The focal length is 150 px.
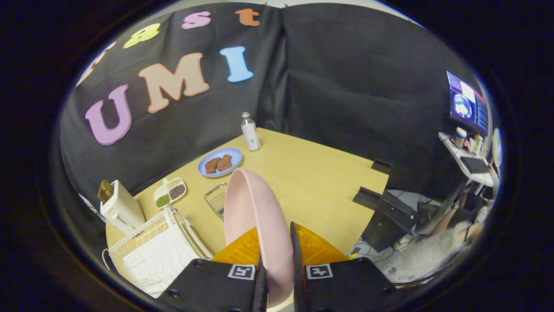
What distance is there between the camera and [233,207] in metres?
0.23

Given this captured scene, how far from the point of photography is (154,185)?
57.2 centimetres

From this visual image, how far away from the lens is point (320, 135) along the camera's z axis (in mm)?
1164

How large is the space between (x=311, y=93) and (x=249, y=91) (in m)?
0.45

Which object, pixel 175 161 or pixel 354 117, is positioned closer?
pixel 175 161

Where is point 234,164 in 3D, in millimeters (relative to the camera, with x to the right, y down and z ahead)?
(-180, 39, 622)

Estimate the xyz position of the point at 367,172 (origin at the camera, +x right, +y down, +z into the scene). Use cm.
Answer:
(30.6, 6.0, 44.7)

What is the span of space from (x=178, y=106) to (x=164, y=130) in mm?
169

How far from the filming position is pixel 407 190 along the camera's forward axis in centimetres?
75.2

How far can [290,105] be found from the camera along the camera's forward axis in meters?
1.19

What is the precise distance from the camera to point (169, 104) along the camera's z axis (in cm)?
64.4

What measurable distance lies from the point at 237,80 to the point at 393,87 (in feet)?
3.18

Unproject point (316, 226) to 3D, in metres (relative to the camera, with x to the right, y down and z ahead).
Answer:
(0.090, 0.184, 0.306)

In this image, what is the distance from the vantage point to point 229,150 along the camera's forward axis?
0.71 meters

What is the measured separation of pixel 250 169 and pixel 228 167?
3.75 inches

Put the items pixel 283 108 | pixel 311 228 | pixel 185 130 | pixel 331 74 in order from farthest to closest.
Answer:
pixel 283 108 > pixel 331 74 > pixel 185 130 > pixel 311 228

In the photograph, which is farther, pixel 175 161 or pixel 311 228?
pixel 175 161

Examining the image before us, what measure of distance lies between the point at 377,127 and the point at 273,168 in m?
0.74

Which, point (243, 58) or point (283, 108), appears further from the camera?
point (283, 108)

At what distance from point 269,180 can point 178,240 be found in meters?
0.37

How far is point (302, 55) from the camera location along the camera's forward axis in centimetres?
90.1

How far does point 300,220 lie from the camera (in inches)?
13.02

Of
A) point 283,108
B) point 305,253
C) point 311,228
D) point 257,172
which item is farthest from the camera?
point 283,108
